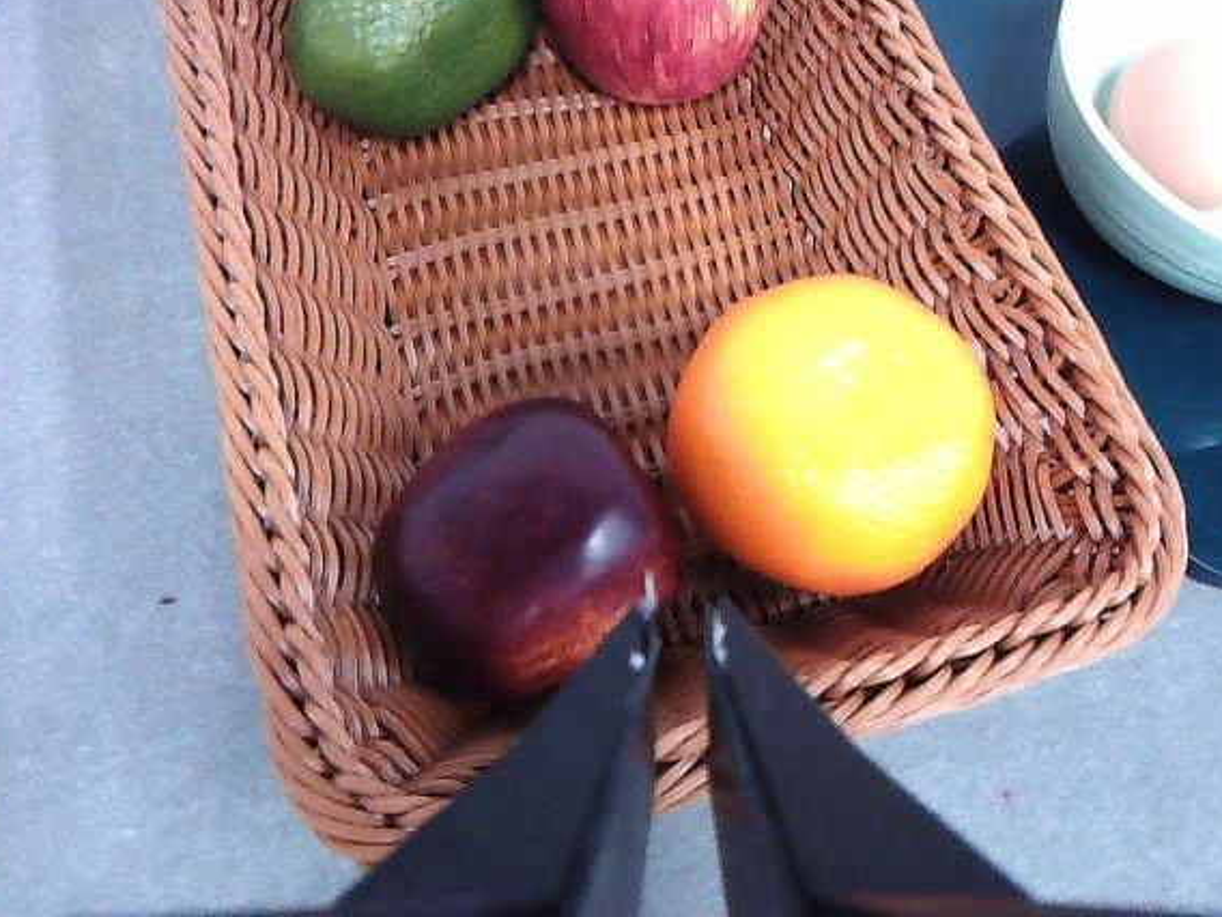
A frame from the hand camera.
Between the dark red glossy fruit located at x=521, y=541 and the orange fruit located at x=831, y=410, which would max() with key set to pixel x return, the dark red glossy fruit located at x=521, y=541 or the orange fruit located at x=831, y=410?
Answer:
the orange fruit
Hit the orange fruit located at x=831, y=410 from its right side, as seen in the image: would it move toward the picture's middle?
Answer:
yes
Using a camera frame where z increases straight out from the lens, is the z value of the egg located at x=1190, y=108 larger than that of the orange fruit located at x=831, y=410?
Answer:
yes
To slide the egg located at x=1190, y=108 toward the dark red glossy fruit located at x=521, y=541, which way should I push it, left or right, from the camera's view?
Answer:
left
